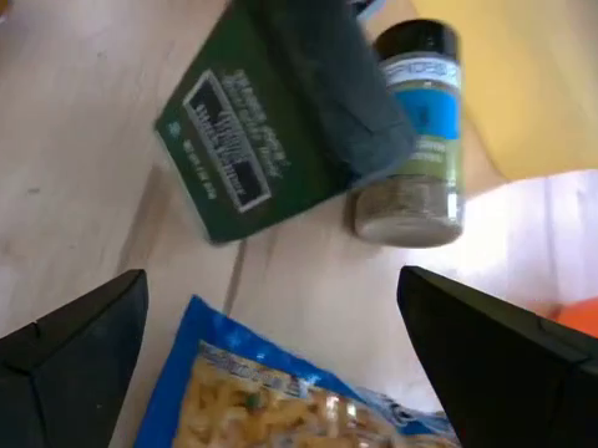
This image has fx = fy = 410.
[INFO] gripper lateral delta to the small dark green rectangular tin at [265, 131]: Left 0.5 cm.
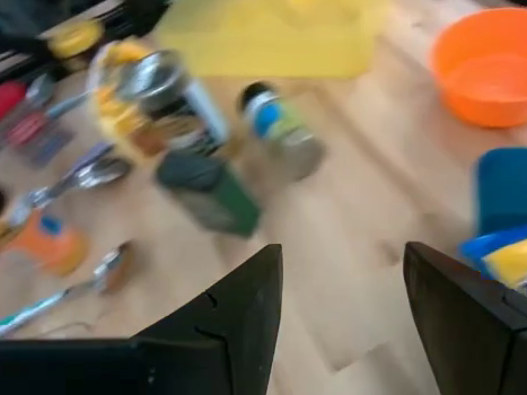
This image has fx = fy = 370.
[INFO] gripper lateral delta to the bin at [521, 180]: Right 12.4 cm.
